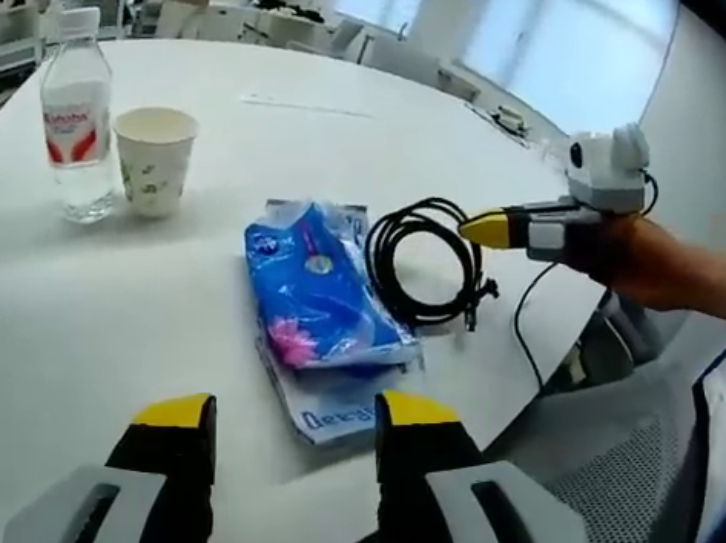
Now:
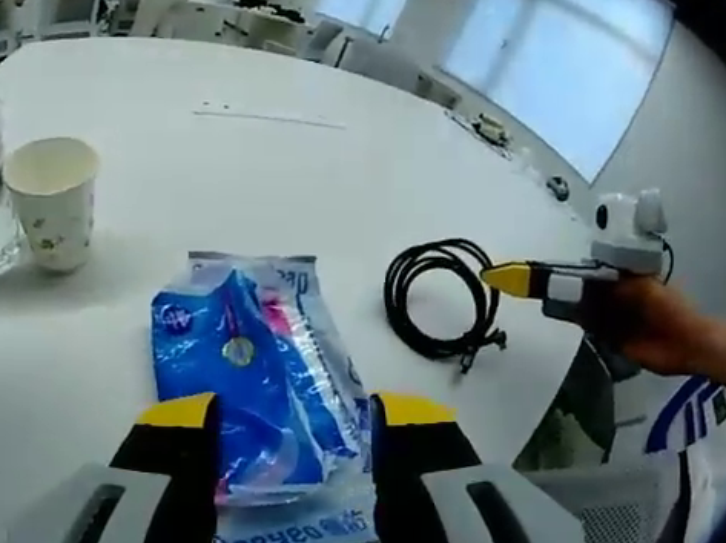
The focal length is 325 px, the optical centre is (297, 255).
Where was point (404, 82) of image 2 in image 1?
[424, 77]
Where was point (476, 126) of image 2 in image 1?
[495, 117]
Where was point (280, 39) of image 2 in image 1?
[301, 39]
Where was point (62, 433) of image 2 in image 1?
[163, 339]
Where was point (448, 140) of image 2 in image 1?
[469, 128]
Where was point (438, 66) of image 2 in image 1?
[456, 61]
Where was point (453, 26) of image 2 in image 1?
[469, 21]
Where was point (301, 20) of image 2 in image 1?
[321, 20]
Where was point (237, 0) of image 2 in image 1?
[257, 2]
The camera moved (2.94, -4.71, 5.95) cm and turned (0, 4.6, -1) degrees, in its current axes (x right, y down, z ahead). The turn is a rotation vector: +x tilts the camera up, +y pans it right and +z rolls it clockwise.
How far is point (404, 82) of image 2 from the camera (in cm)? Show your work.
In image 1: (424, 77)
Lens distortion: too large to triangulate
Depth by eye ~ 150.7 cm
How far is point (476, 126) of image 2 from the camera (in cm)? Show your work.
In image 1: (495, 117)
Lens distortion: too large to triangulate
Depth by eye ~ 137.8 cm
